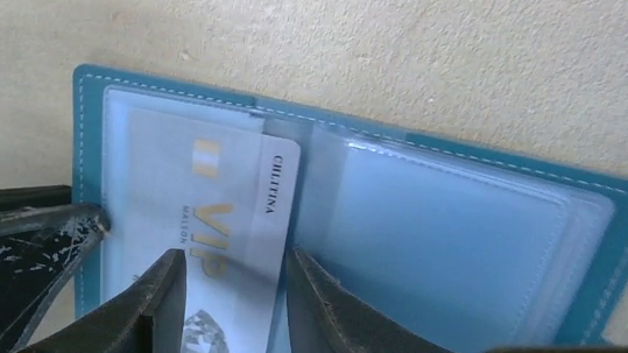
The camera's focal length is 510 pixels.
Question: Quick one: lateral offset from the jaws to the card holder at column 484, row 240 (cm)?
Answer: For the card holder at column 484, row 240: 6.5 cm to the right.

